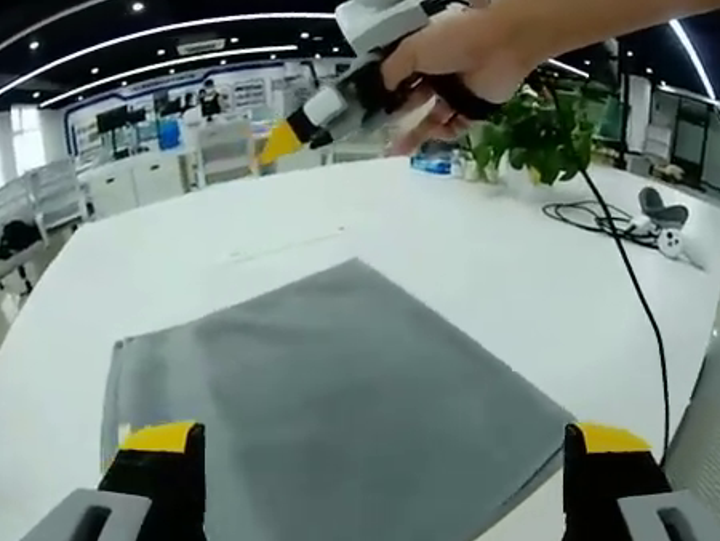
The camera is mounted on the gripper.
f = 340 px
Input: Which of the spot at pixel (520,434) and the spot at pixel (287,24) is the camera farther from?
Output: spot at pixel (287,24)
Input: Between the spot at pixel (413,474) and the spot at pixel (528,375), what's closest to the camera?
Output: spot at pixel (413,474)
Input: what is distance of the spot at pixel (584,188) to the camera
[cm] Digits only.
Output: 94.6
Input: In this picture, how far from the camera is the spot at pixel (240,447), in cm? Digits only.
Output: 24.0
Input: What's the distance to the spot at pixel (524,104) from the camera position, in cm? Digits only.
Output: 69.7
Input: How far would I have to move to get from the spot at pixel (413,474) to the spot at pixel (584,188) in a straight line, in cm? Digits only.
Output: 111.8
